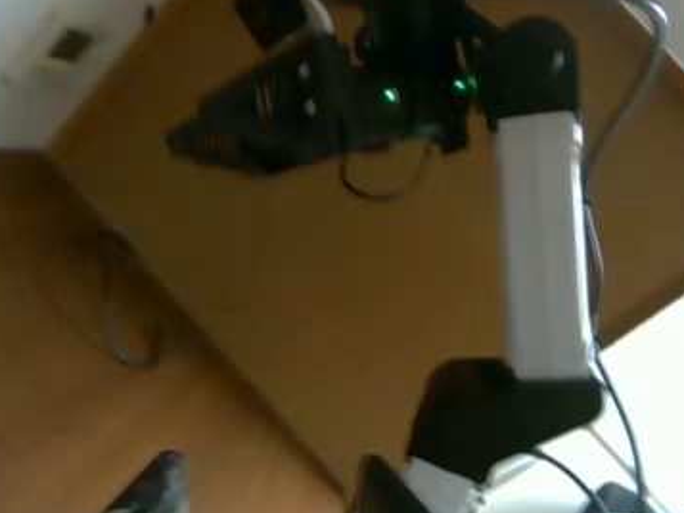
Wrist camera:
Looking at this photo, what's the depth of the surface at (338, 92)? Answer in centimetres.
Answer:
36 cm.
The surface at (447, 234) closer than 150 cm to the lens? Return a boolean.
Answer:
True
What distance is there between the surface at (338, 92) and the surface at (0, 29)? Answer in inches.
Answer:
23 in.
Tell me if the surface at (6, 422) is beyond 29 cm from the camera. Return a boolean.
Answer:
True
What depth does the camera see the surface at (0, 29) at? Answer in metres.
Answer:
0.73 m.
